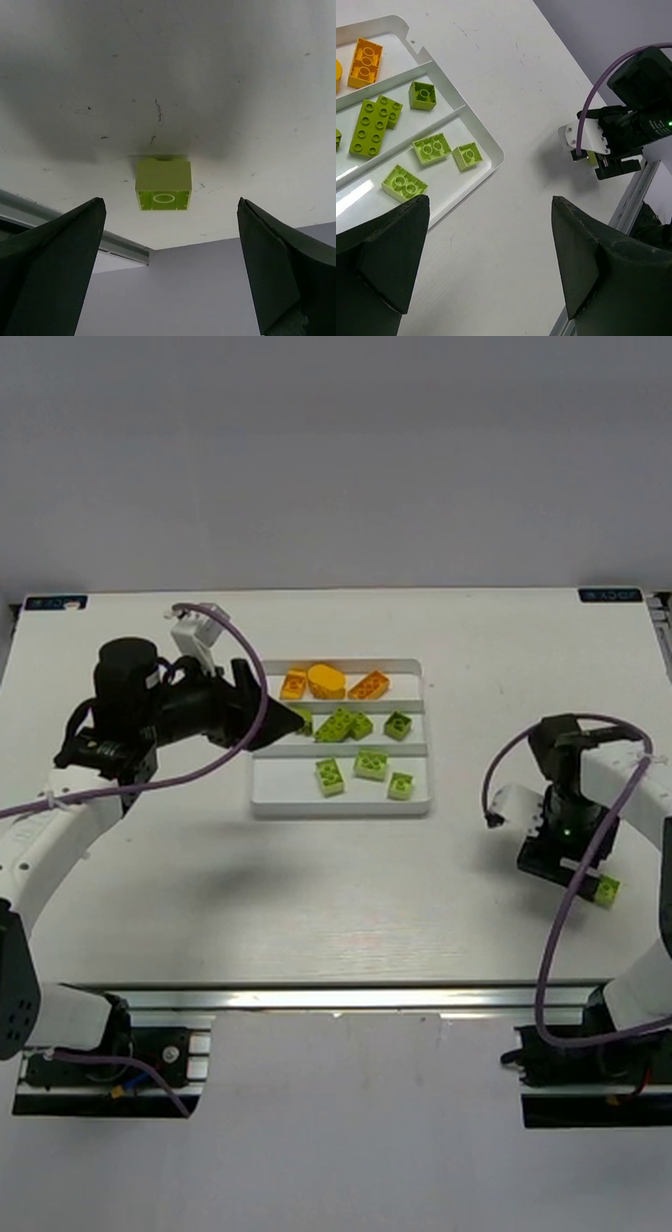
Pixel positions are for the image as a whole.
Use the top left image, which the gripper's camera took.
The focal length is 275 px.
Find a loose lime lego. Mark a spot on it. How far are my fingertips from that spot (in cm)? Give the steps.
Where the fingertips would meet: at (170, 203), depth ≈ 14.9 cm
Loose lime lego: at (163, 184), depth ≈ 15.5 cm
Ahead = object depth - fingertip depth = 15.5 - 14.9 = 0.6 cm
Right of the fingertips ≈ -0.4 cm
Down from the fingertips ≈ -1.0 cm
Total distance = sqrt(ahead^2 + right^2 + down^2) = sqrt(0.6^2 + (-0.4)^2 + (-1.0)^2) = 1.2 cm
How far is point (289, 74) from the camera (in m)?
0.113
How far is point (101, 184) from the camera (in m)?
0.198
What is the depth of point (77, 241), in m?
0.109
